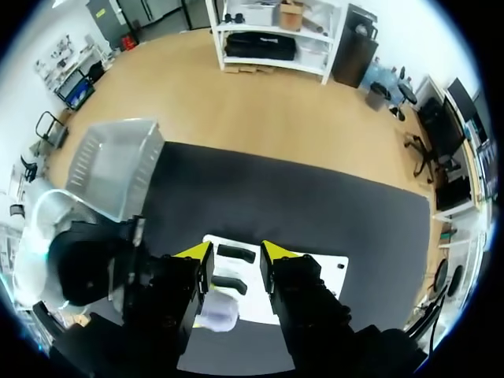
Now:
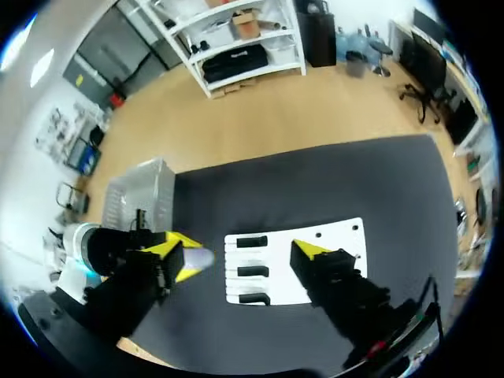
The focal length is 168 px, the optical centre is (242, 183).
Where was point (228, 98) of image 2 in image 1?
[240, 78]
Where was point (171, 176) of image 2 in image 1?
[159, 142]
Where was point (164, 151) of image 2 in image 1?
[157, 109]
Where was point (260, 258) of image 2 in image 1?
[237, 270]
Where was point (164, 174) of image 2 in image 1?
[152, 138]
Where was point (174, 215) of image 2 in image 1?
[150, 189]
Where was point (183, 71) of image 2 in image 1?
[206, 35]
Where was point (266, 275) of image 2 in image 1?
[242, 292]
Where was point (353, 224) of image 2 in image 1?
[340, 262]
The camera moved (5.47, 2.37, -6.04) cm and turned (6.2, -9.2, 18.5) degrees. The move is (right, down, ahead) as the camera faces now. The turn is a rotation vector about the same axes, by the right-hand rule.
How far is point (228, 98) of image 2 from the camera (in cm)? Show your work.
Same point in image 1: (240, 78)
Lens distortion: too large to triangulate
Depth ≈ 168.7 cm
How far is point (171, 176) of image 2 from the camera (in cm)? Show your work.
Same point in image 1: (159, 142)
Lens distortion: too large to triangulate
Depth ≈ 46.8 cm
